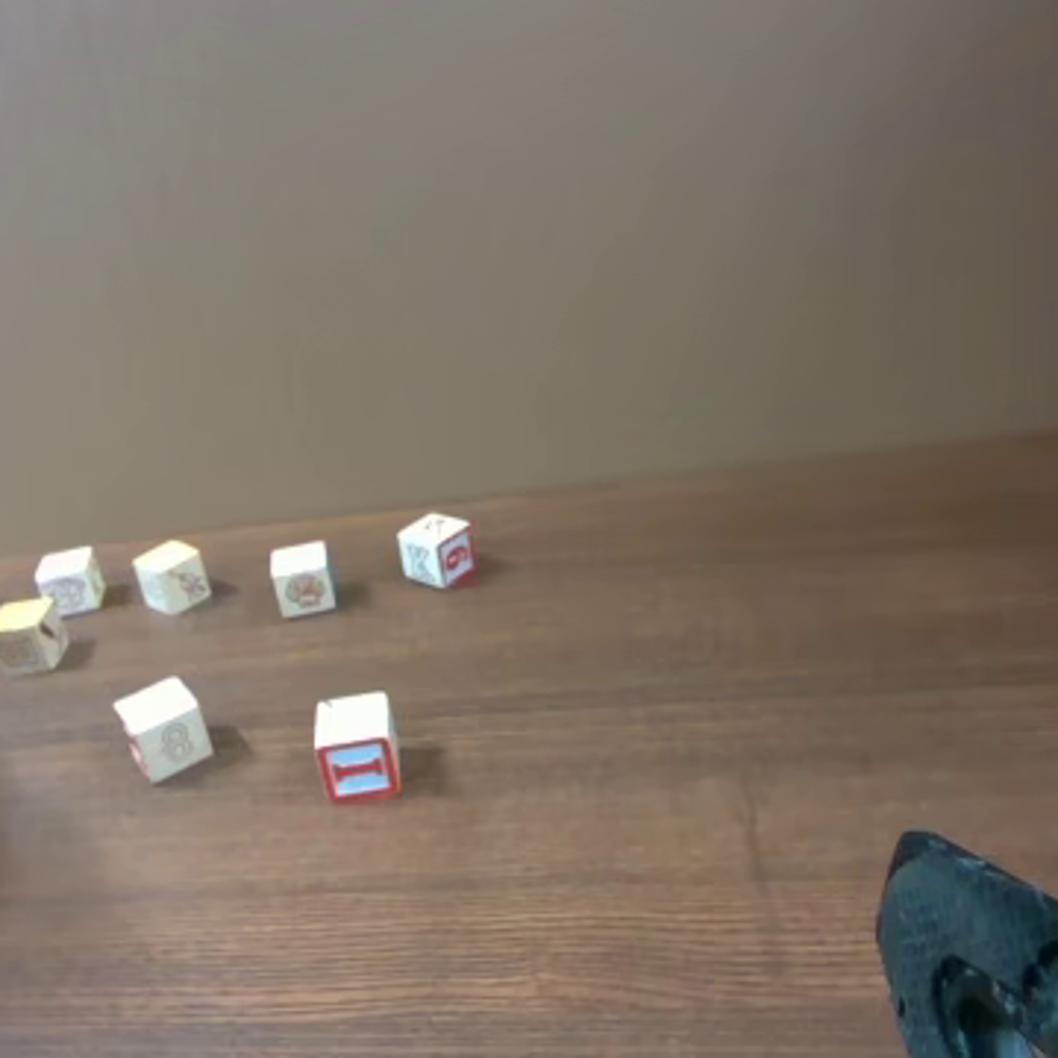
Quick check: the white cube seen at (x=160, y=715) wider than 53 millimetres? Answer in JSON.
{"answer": false}
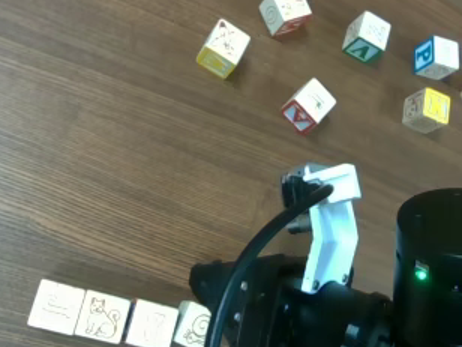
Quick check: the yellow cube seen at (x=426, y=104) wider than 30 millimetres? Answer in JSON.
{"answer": true}
